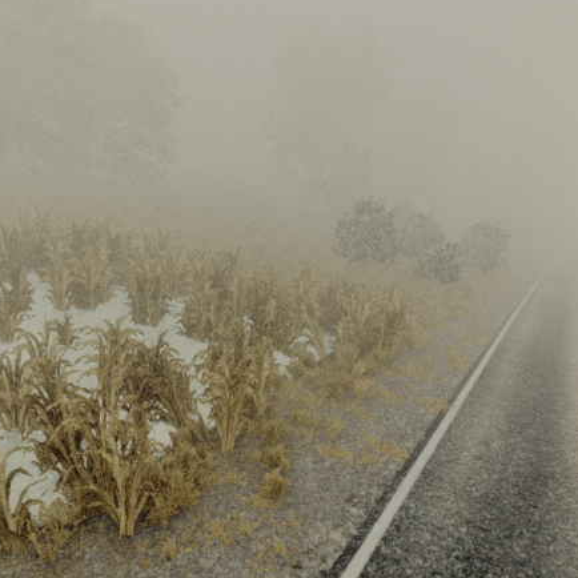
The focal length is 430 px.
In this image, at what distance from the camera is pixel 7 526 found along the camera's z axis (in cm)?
496

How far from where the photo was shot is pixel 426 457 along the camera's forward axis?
7.36 meters

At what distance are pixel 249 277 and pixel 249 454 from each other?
6.93 metres

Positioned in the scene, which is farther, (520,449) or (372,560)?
(520,449)

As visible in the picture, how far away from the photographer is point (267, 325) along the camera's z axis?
1195 centimetres

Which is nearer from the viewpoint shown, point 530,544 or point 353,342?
point 530,544

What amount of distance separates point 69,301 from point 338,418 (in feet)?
27.1

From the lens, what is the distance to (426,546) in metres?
5.32

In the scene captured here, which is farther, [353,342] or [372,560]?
[353,342]

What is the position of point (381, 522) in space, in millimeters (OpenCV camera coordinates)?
(1331, 3357, 5695)

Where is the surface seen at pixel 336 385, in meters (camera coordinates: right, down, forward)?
(1.09, 2.21, 9.39)

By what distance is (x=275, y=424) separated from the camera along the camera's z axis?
7222 mm

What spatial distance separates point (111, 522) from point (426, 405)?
683 centimetres

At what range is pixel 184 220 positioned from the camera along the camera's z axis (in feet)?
90.3

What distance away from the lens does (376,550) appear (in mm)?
5201

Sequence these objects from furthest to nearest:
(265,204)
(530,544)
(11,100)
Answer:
(265,204), (11,100), (530,544)

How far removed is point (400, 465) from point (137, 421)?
4.47m

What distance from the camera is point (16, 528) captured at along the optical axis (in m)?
4.99

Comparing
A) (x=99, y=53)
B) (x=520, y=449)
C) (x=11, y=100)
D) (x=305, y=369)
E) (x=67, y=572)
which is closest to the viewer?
(x=67, y=572)

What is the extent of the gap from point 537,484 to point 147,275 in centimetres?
1032
